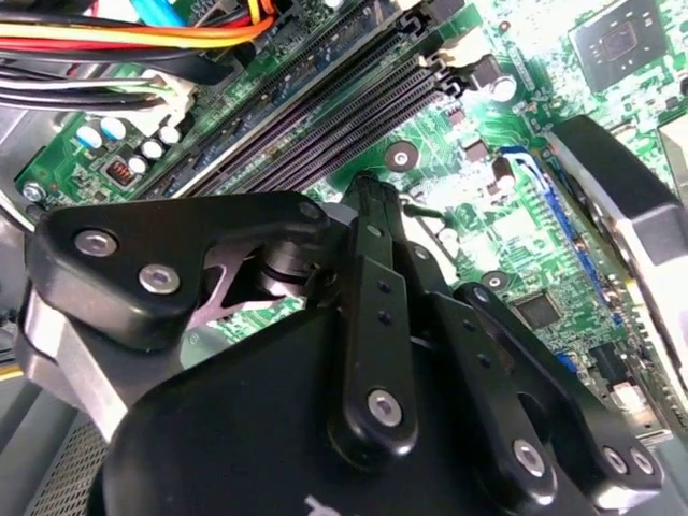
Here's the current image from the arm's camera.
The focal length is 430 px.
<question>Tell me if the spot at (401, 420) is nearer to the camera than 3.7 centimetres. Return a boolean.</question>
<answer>False</answer>
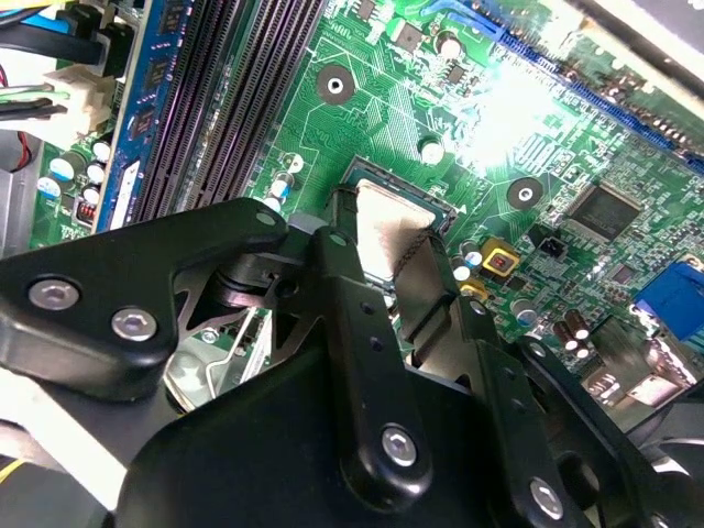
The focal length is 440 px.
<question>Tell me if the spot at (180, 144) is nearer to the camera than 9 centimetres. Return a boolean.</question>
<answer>False</answer>
